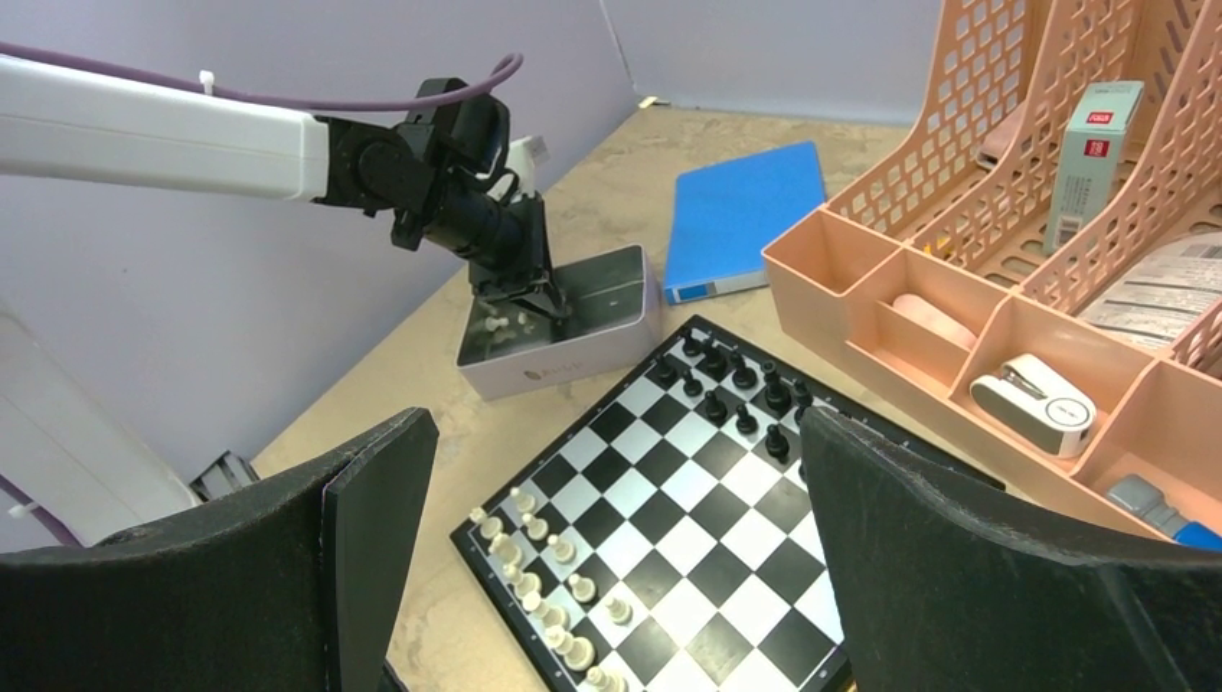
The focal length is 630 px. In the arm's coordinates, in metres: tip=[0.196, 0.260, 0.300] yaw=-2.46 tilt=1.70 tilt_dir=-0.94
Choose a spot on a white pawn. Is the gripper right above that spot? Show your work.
White pawn: at (574, 648)
Spot straight below the gripper: below the picture
Offset right in the picture ≈ -0.130 m
Offset up in the picture ≈ 0.058 m
Picture right, in the arm's axes = (cos(yaw), sin(yaw)) = (cos(-2.46), sin(-2.46)) = (-0.777, -0.630)
Picture up, in the arm's axes = (-sin(yaw), cos(yaw)) = (0.630, -0.777)
Move = offset right × picture right + offset up × picture up = -0.130 × (-0.777, -0.630) + 0.058 × (0.630, -0.777) = (0.138, 0.037) m
New position = tip + move = (0.196, 0.260) + (0.138, 0.037) = (0.334, 0.297) m
Distance to move = √(0.138² + 0.037²) = 0.143 m
Lined up (within 0.02 m)? 0.143 ≥ 0.02, so no
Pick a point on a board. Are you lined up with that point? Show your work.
Board: at (659, 489)
Spot straight below the gripper: below the picture
Offset right in the picture ≈ -0.071 m
Offset up in the picture ≈ 0.165 m
Picture right, in the arm's axes = (cos(yaw), sin(yaw)) = (cos(-2.46), sin(-2.46)) = (-0.777, -0.630)
Picture up, in the arm's axes = (-sin(yaw), cos(yaw)) = (0.630, -0.777)
Move = offset right × picture right + offset up × picture up = -0.071 × (-0.777, -0.630) + 0.165 × (0.630, -0.777) = (0.159, -0.083) m
New position = tip + move = (0.196, 0.260) + (0.159, -0.083) = (0.355, 0.177) m
Distance to move = √(0.159² + (-0.083)²) = 0.179 m
Lined up (within 0.02 m)? 0.179 ≥ 0.02, so no
